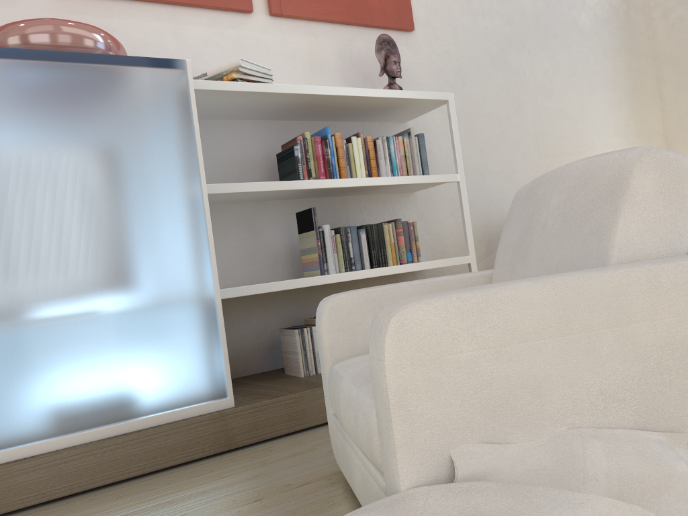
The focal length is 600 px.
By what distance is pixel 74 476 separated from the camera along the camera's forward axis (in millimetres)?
2022

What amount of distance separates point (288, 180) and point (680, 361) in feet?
6.90

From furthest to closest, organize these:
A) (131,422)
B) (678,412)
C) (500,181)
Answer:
1. (500,181)
2. (131,422)
3. (678,412)

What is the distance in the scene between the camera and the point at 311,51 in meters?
3.46

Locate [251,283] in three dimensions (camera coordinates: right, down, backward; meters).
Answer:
(-0.49, 0.13, -3.16)

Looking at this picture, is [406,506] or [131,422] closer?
[406,506]

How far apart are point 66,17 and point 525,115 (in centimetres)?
304

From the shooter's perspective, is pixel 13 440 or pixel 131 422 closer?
pixel 13 440

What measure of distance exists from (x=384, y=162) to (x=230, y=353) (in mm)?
1288

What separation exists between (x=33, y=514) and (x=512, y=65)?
394 cm

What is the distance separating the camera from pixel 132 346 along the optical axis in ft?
7.16

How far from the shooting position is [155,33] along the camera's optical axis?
3.01 meters

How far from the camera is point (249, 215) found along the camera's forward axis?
10.4ft

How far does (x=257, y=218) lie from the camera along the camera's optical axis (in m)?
3.21

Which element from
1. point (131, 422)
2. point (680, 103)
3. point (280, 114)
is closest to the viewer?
point (131, 422)

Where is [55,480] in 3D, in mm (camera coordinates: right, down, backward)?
(-965, 745, -1993)

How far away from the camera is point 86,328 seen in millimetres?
2109

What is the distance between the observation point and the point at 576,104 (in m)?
4.64

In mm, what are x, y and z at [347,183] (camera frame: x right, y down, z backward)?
(18, -374, -2973)

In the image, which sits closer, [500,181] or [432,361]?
[432,361]

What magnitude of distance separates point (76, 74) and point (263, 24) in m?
1.42

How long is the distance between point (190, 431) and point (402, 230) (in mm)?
1534

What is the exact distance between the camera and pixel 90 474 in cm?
205
